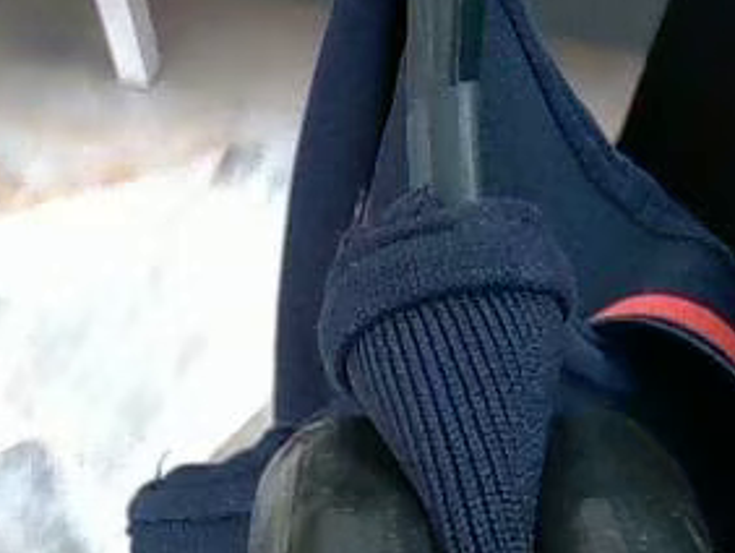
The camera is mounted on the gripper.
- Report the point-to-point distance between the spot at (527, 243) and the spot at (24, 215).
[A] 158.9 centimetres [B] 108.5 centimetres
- B
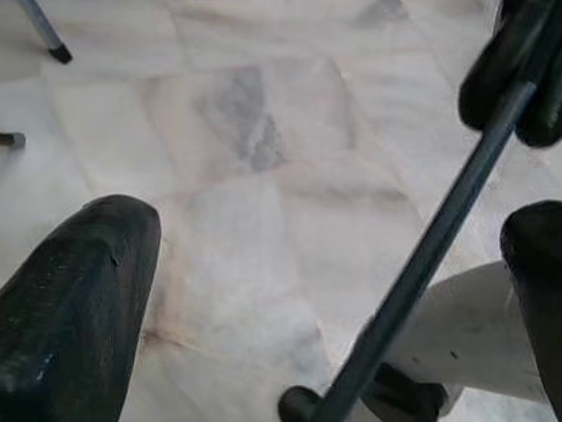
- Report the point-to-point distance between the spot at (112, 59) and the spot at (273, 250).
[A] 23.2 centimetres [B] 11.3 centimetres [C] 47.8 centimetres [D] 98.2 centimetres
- C
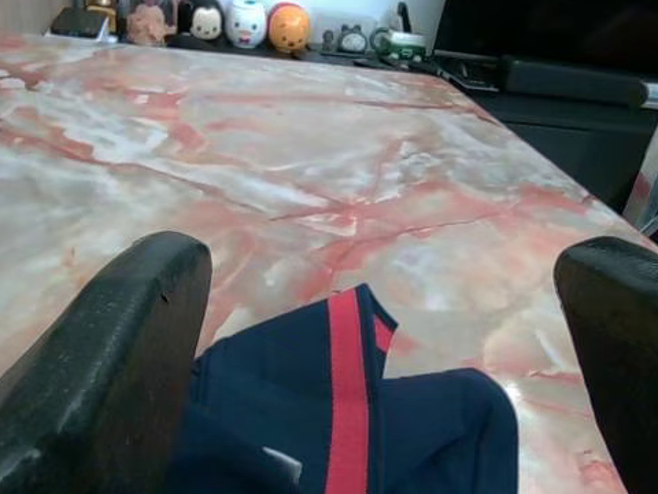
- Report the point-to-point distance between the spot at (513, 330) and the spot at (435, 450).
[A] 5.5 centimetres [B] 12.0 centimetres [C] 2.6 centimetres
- B
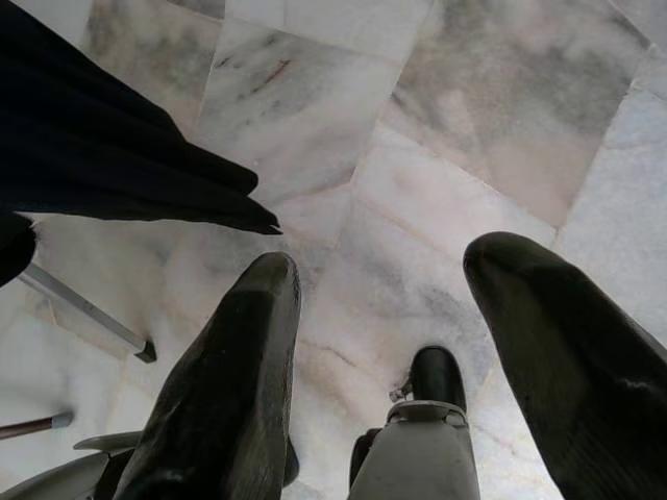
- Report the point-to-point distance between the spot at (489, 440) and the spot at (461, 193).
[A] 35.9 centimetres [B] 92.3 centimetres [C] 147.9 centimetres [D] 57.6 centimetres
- A
